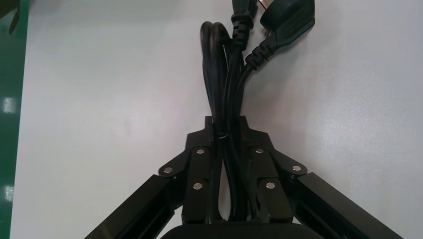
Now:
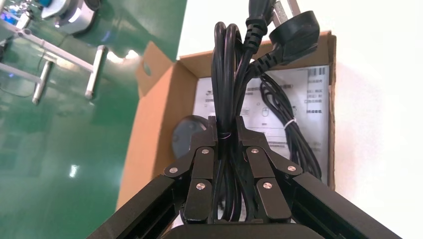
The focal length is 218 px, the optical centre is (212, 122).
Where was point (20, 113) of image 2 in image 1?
out of view
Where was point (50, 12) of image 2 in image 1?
out of view
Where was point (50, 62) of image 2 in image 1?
out of view
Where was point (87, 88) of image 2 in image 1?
out of view
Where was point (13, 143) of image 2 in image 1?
out of view
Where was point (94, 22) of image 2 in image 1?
out of view
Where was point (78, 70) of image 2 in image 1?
out of view
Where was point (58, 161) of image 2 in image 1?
out of view
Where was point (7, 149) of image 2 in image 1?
out of view
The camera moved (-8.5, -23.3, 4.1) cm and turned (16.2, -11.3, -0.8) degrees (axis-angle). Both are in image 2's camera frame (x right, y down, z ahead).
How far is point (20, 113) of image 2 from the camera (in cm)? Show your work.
Same point in image 1: out of view, so can't triangulate
Estimated depth ≈ 205.4 cm
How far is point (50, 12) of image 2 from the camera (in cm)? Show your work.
Same point in image 1: out of view, so can't triangulate
Estimated depth ≈ 182.5 cm
